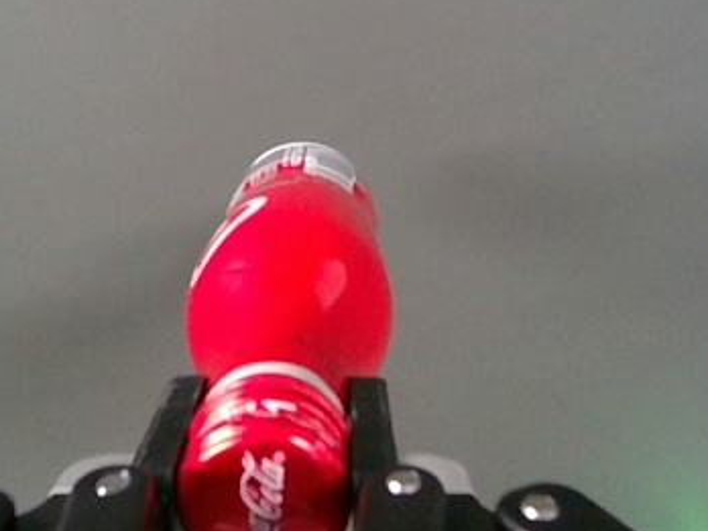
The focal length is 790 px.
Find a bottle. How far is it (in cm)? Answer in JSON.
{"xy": [291, 302], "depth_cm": 15.5}
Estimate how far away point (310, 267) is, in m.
0.164
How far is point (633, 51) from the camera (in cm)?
44.7
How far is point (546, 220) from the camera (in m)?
0.470
